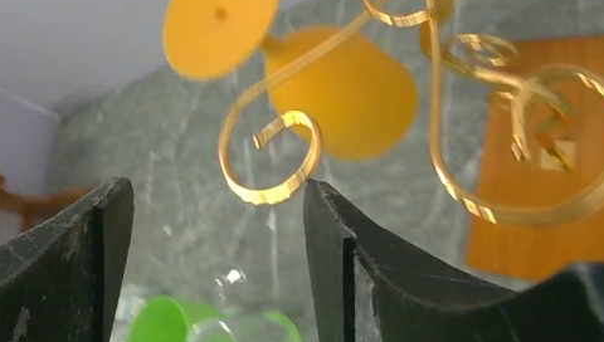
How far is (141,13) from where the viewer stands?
0.728 meters

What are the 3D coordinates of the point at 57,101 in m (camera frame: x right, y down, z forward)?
(-0.460, -0.130, 0.972)

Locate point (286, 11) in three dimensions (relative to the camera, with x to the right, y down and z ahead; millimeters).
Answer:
(-22, -214, 723)

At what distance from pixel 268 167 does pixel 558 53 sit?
33.3 cm

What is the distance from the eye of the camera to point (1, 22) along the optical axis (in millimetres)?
731

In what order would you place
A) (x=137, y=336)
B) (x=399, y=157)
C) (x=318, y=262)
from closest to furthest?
1. (x=318, y=262)
2. (x=137, y=336)
3. (x=399, y=157)

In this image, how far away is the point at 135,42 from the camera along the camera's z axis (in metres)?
0.792

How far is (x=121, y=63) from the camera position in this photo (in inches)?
33.40

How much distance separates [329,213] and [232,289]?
0.568 meters

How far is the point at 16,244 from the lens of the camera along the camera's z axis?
9.1 centimetres

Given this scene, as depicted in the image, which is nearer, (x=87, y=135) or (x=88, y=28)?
(x=88, y=28)

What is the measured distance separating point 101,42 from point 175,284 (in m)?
0.378

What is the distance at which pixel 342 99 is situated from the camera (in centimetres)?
33.5

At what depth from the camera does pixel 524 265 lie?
472mm

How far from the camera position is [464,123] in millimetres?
550

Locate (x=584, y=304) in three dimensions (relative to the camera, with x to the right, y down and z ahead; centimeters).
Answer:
(1.8, 0.8, 3.8)

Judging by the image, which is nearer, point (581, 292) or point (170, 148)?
point (581, 292)

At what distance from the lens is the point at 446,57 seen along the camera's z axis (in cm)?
33.1

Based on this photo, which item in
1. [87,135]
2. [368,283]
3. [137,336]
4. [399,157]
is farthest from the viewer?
[87,135]

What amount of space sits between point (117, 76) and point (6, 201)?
0.273 meters

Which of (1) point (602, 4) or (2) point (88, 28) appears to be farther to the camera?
(2) point (88, 28)

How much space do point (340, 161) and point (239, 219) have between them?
0.495 ft

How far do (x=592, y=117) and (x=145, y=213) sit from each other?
22.35 inches
